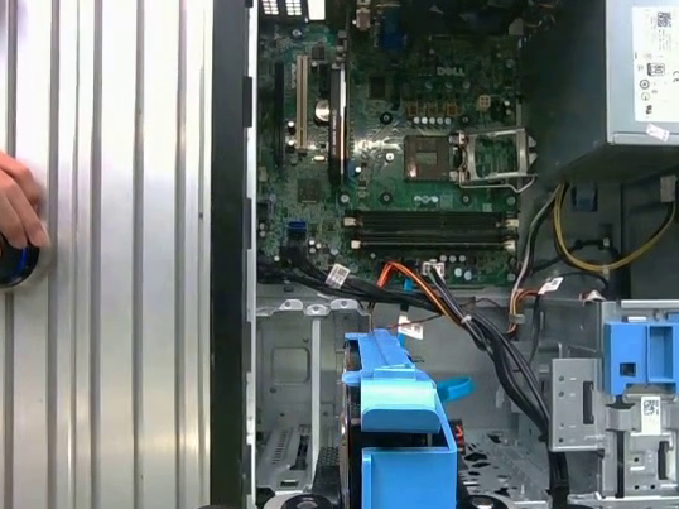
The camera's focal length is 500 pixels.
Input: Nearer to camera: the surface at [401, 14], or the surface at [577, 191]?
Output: surface at [401, 14]
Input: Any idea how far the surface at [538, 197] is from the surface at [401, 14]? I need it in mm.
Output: 210
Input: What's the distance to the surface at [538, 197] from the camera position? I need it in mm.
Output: 480
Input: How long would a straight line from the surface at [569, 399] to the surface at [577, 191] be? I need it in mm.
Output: 239
